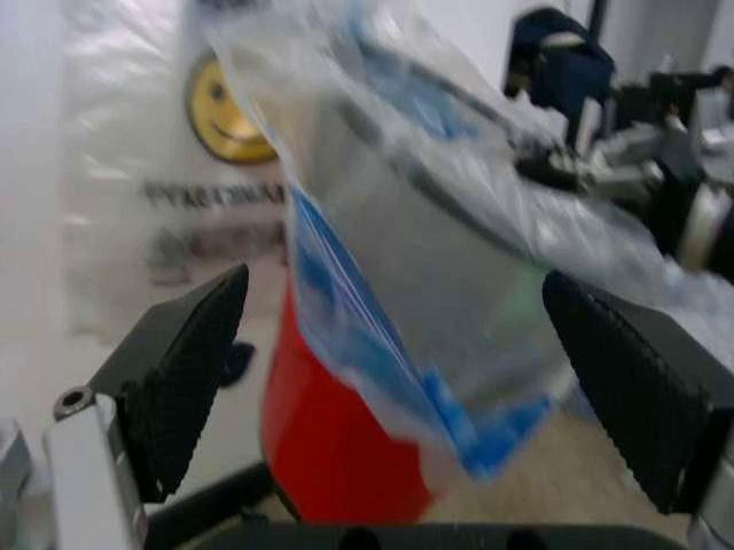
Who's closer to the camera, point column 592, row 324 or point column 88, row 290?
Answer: point column 592, row 324
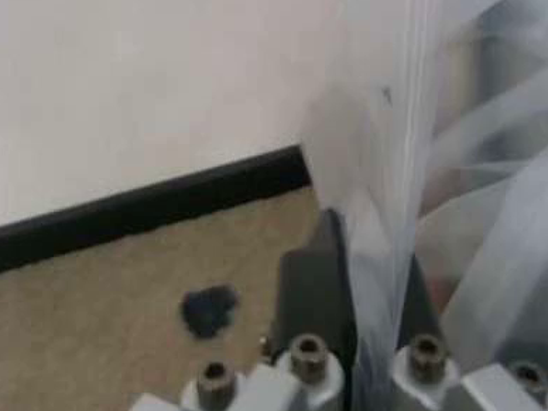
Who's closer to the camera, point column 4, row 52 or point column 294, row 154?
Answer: point column 4, row 52
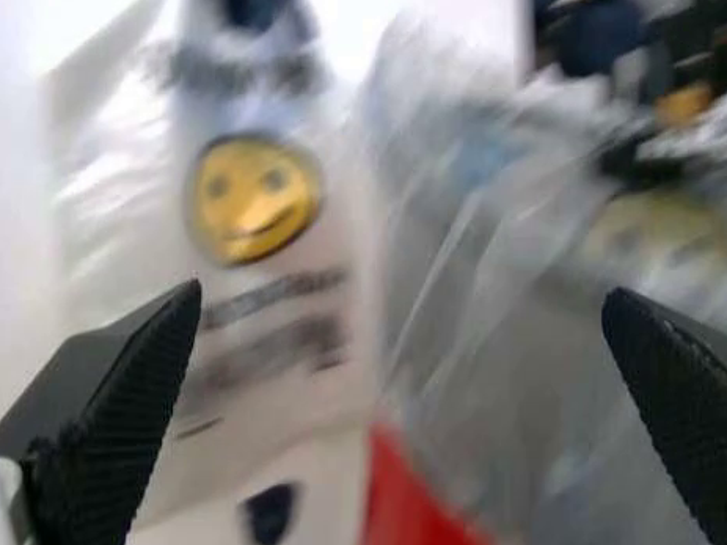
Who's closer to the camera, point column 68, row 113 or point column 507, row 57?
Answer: point column 68, row 113
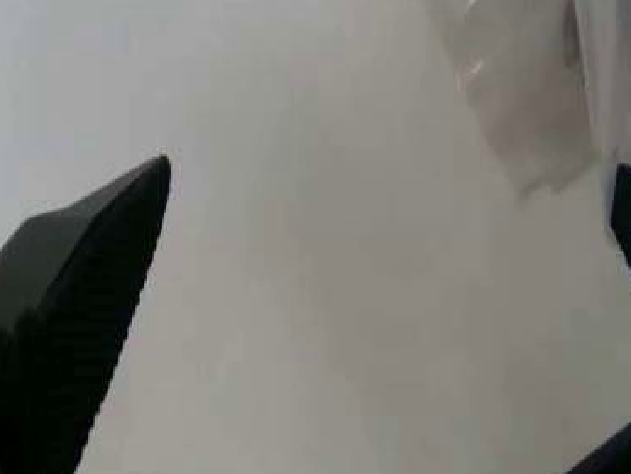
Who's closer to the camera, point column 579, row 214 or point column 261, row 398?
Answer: point column 579, row 214
